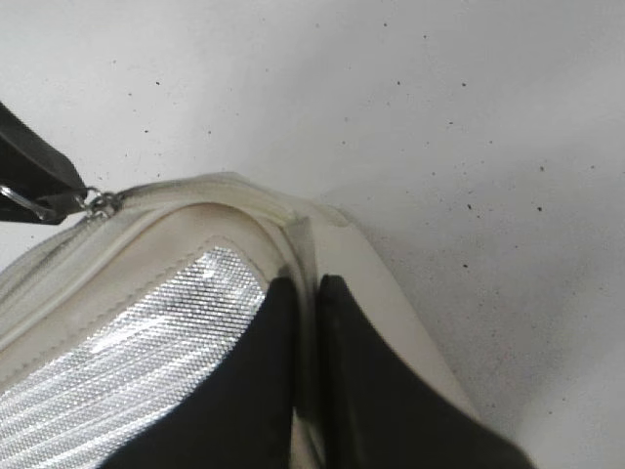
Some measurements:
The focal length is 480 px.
Checking: how far is the spot at (254, 174) from my camera right now? Answer: 0.257 metres
For this image, determine the depth of the spot at (201, 96). Answer: 0.267 metres
Looking at this photo, what's the depth of the spot at (83, 46)? Answer: 0.286 metres
Which is closer to where the photo was taken from, the spot at (1, 245) or the spot at (600, 105)? Answer: the spot at (600, 105)
how far between the spot at (435, 183) and the spot at (1, 245) Answer: 0.259 metres
